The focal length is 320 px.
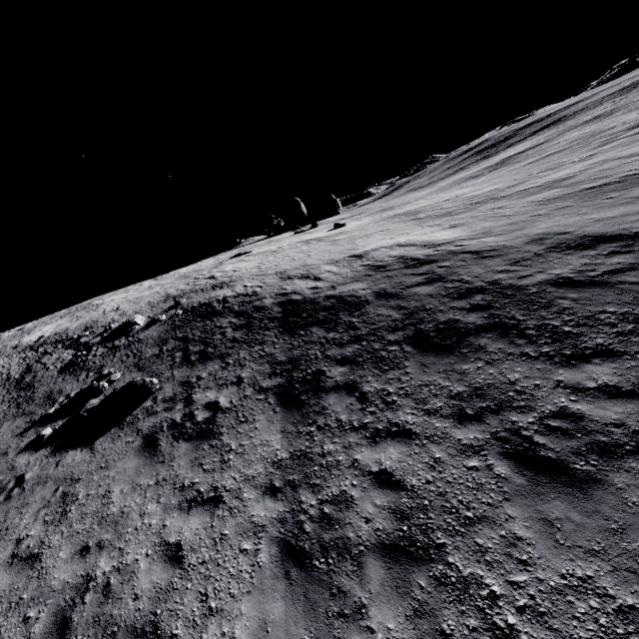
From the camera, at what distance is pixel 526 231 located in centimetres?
1311

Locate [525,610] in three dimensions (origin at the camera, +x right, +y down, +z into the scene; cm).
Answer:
(232, 328, 360)

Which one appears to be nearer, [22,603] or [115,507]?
[22,603]

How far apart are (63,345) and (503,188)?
3120 cm

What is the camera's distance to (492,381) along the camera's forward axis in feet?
21.9

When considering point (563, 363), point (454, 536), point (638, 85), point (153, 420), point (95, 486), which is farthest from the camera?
point (638, 85)

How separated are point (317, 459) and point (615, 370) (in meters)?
5.78

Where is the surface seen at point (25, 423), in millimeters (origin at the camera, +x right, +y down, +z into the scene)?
(-11173, 3965, 12141)

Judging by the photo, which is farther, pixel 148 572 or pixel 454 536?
pixel 148 572

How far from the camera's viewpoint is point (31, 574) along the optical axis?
6.49 metres

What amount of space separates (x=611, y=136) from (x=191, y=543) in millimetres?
36844

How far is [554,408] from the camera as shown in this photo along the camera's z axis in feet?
18.3

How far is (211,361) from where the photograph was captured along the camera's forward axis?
485 inches

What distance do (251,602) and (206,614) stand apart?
73cm

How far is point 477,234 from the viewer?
15203 millimetres

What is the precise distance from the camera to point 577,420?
17.1 feet

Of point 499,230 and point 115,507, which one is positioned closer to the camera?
point 115,507

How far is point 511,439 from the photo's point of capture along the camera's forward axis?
17.8 ft

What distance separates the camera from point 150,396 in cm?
1137

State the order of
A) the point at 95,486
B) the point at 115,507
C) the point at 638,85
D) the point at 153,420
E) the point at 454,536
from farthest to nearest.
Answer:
1. the point at 638,85
2. the point at 153,420
3. the point at 95,486
4. the point at 115,507
5. the point at 454,536

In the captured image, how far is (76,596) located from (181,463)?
2.78m

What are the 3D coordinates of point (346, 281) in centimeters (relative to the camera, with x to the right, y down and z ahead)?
(132, -185, 1535)

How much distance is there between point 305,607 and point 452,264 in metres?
11.8
